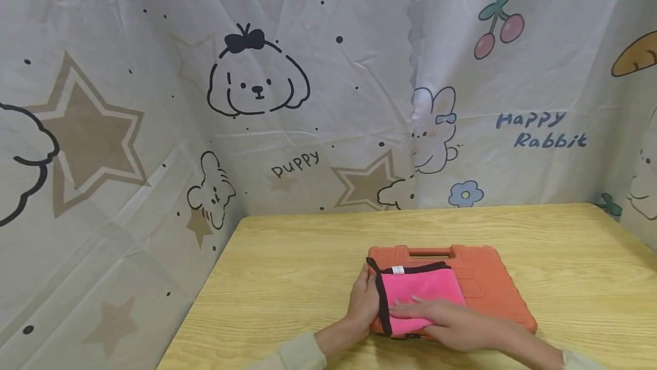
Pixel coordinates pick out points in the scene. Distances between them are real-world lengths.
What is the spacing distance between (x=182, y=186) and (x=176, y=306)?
28.2 cm

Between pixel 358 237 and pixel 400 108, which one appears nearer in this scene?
pixel 400 108

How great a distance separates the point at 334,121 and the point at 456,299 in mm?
469

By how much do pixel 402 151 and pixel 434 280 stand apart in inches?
13.24

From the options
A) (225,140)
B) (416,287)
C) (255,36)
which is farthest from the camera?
(225,140)

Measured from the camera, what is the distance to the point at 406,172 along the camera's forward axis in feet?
2.227

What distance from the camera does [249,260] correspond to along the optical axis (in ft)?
2.145

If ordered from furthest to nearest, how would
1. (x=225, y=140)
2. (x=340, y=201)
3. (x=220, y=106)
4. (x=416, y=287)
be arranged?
(x=340, y=201)
(x=225, y=140)
(x=220, y=106)
(x=416, y=287)

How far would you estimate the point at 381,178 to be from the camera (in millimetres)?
688

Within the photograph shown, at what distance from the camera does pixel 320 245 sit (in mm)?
668

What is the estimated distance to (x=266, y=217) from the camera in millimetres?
795

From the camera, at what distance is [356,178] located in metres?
0.694

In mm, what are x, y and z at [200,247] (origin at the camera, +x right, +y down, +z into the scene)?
(-321, 164, 611)

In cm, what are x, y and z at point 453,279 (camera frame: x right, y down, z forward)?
(21.4, 18.7, 45.9)

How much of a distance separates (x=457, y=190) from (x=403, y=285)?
385 mm

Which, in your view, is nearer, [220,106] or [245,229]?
[220,106]

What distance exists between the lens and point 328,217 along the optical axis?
764 mm

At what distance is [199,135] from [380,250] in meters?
0.548

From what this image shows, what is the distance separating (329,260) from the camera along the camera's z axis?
2.063ft

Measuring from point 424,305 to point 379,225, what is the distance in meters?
0.329

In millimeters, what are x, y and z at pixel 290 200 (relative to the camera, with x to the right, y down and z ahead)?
(-130, 52, 760)

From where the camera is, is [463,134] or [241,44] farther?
[463,134]

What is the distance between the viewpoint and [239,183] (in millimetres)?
743
